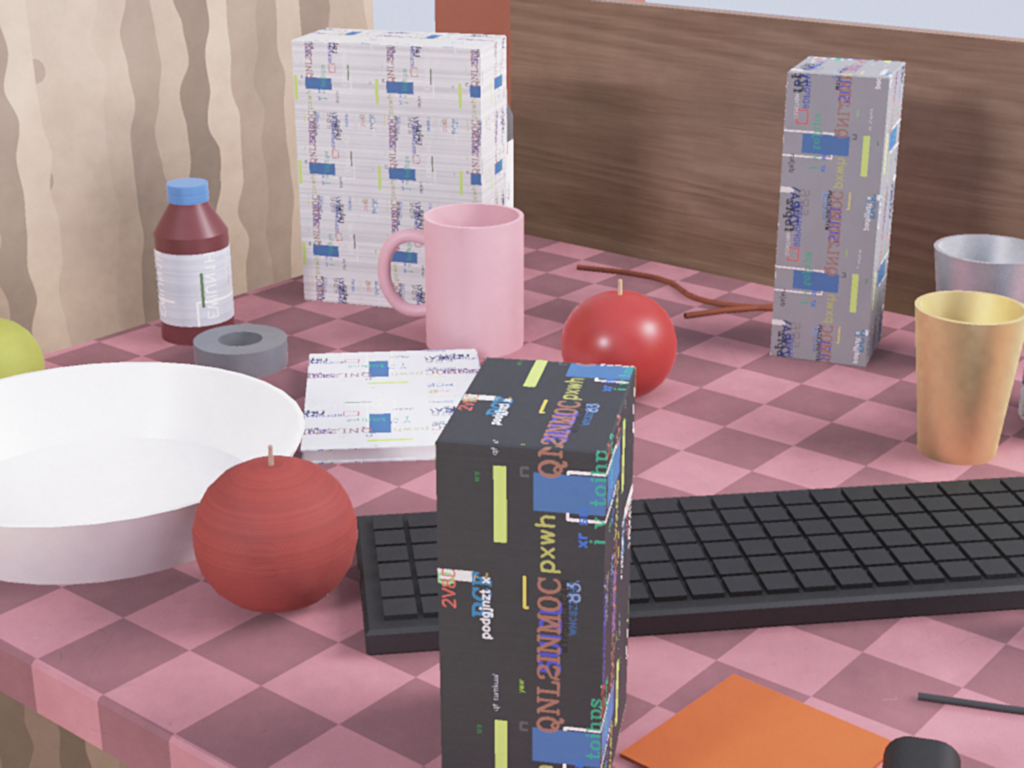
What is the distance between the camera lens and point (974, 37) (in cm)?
121.0

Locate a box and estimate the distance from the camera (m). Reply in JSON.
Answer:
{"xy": [535, 564], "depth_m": 0.584}

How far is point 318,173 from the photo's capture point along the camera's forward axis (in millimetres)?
1224

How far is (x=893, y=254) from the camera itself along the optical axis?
1.306 metres

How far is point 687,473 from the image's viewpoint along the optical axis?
3.098 ft

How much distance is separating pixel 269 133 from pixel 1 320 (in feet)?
1.597

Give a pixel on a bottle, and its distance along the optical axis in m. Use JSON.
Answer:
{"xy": [192, 264], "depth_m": 1.141}

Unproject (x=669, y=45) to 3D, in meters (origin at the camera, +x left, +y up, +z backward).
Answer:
(-0.140, 0.302, -1.388)

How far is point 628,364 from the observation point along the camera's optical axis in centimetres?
101.8

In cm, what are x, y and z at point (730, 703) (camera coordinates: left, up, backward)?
(-9.9, -14.4, -70.2)

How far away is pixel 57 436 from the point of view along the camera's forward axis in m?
0.977

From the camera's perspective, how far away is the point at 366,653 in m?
0.742

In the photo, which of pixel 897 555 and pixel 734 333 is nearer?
pixel 897 555

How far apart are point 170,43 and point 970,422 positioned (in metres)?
0.760

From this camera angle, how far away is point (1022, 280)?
106.9cm

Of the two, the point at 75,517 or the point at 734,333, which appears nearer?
the point at 75,517

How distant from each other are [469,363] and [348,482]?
19.4 cm

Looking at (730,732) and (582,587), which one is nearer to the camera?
(582,587)

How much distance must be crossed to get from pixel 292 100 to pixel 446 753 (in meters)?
0.951
